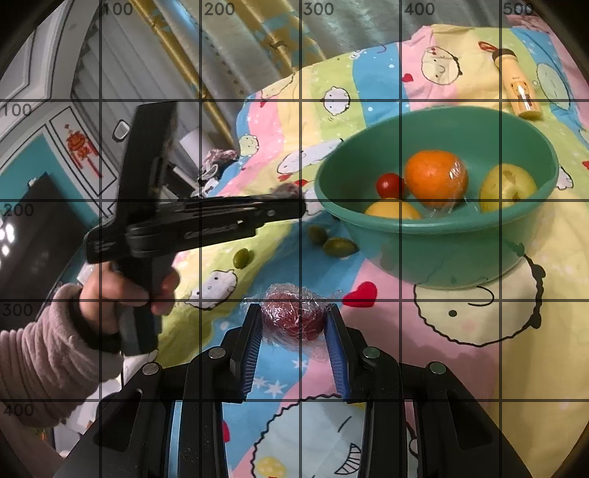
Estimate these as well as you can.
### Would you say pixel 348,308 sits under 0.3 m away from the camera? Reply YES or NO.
YES

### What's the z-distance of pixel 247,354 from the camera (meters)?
0.083

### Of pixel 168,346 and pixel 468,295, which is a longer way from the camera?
pixel 168,346

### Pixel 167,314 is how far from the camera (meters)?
0.164

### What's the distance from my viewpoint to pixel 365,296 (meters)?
0.165

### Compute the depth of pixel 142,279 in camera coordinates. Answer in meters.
0.134

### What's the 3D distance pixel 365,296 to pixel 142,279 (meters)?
0.165

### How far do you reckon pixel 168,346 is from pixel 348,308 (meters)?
0.223

